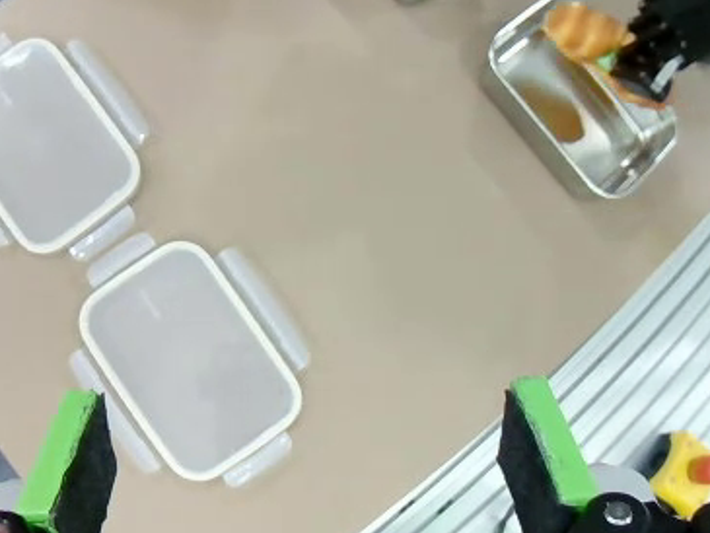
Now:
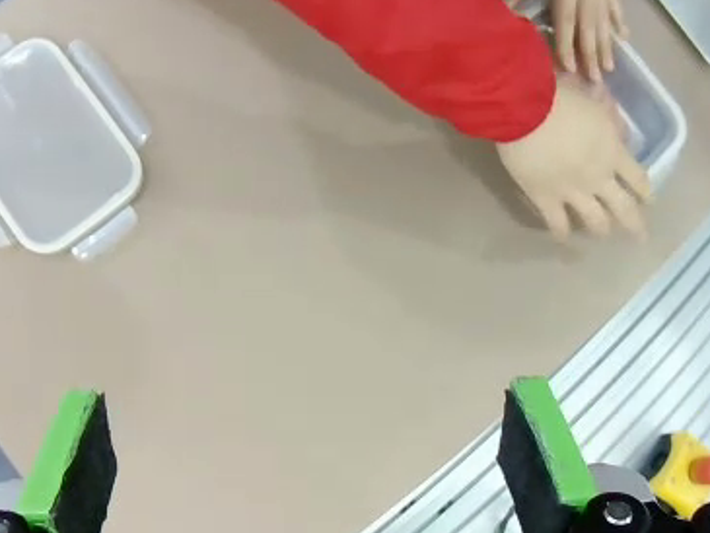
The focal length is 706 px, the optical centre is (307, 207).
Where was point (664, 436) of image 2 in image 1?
[663, 436]
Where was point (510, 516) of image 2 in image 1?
[510, 516]
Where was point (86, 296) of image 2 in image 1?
[84, 296]
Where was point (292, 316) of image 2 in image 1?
[291, 315]
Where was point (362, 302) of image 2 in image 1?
[361, 302]
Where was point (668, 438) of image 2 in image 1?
[667, 438]
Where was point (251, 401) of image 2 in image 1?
[250, 401]
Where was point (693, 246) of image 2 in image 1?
[692, 245]
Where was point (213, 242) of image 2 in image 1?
[211, 241]
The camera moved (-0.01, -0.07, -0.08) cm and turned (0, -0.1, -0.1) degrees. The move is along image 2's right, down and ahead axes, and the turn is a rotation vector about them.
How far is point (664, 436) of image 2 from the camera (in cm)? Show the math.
Same point in image 1: (663, 436)
Lens distortion: too large to triangulate
Depth by eye ≈ 75.0 cm
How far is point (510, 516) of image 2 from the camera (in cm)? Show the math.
Same point in image 1: (510, 516)
Lens distortion: too large to triangulate
Depth by eye ≈ 70.3 cm
